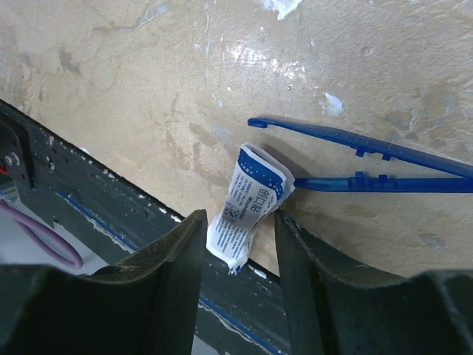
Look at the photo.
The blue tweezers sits six centimetres from the gripper's fingertips.
